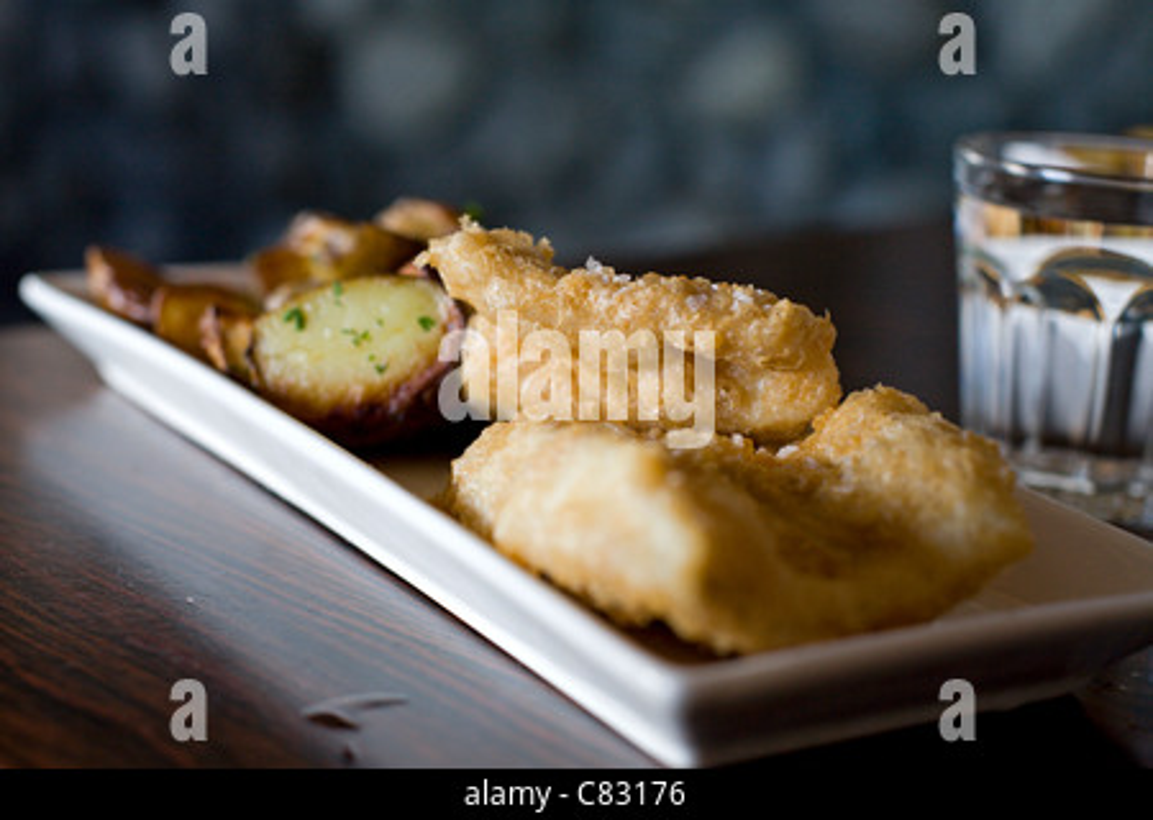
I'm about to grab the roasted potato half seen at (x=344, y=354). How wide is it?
3.7 cm
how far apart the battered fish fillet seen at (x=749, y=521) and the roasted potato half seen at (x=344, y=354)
16.1 cm
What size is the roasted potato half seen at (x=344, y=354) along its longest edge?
5.9 cm
